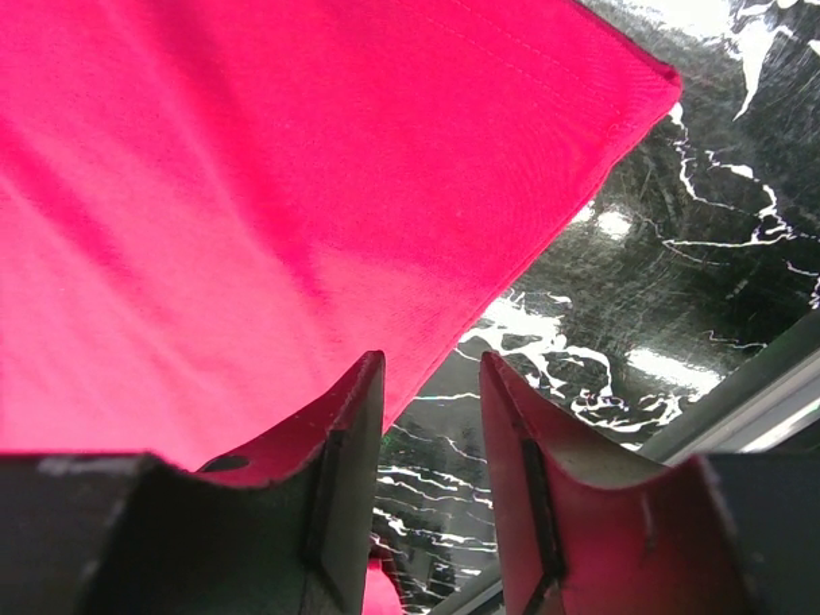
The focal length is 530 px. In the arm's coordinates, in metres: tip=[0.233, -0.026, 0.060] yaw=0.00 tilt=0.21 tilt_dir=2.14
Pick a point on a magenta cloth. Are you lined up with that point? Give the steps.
Magenta cloth: at (274, 176)
Going straight down, the gripper lands at: (448, 258)
Gap right in the picture ≈ -0.057 m
Gap up in the picture ≈ 0.031 m
Picture right, in the arm's axes = (cos(yaw), sin(yaw)) = (cos(0.00), sin(0.00)) = (1.000, 0.000)
Picture up, in the arm's axes = (-sin(yaw), cos(yaw)) = (0.000, 1.000)
Move = gap right × picture right + gap up × picture up = -0.057 × (1.000, 0.000) + 0.031 × (0.000, 1.000) = (-0.057, 0.031) m
Goal = tip + move = (0.233, -0.026) + (-0.057, 0.031) = (0.176, 0.005) m
Length of the move = √((-0.057)² + 0.031²) = 0.065 m
Lined up (within 0.02 m)? 0.065 ≥ 0.02, so no
